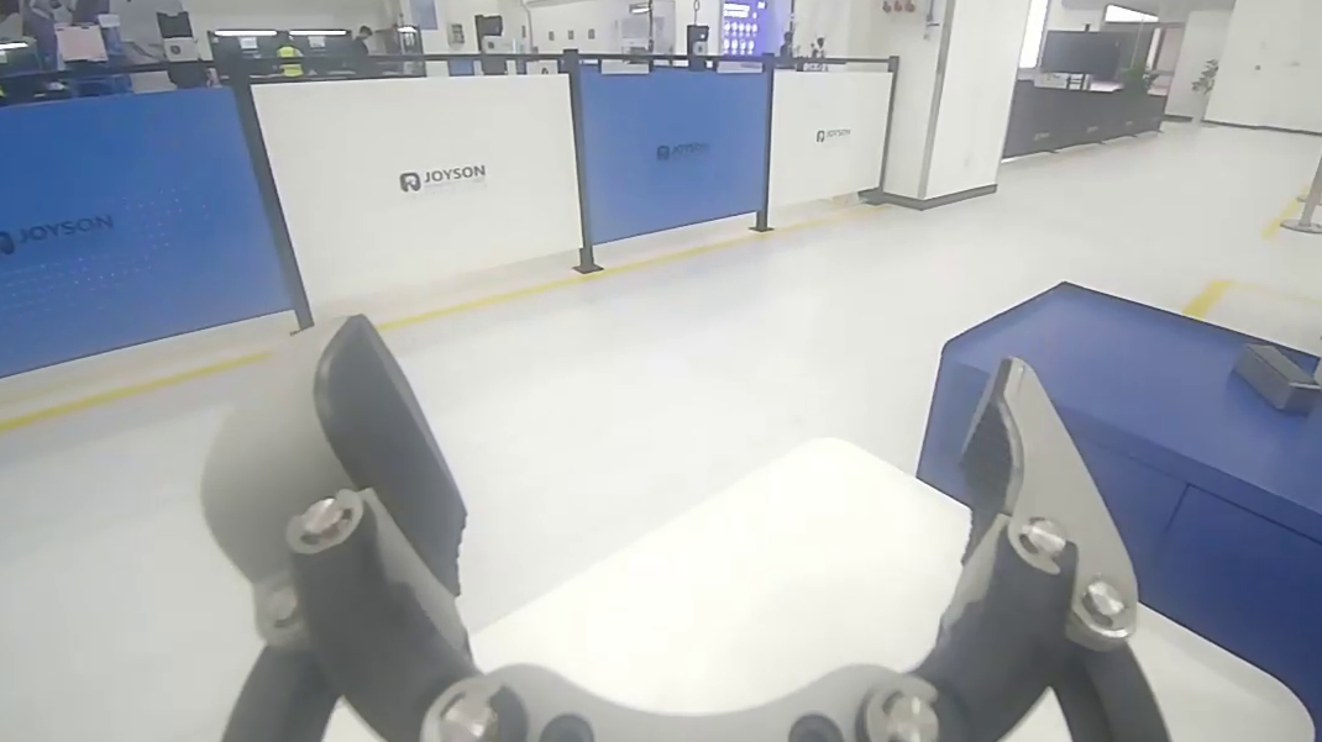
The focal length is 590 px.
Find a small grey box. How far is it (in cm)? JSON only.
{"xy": [1278, 378], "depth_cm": 71.7}
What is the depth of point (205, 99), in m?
2.19
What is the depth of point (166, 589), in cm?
145.4
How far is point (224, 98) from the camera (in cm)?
222.5
